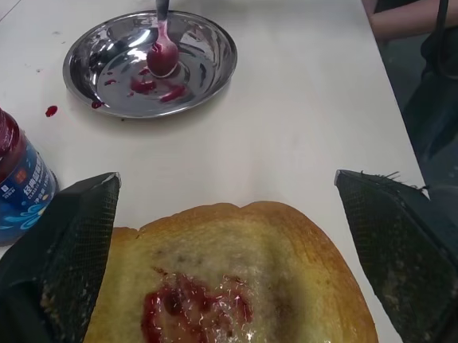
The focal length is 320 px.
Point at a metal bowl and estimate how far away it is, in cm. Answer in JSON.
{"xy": [106, 58], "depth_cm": 28.6}
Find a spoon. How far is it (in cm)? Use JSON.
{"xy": [163, 56], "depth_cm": 27.0}
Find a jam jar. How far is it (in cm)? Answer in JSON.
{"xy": [1, 185], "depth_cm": 15.4}
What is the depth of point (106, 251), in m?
0.087
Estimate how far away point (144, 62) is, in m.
0.286
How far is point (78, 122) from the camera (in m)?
0.247
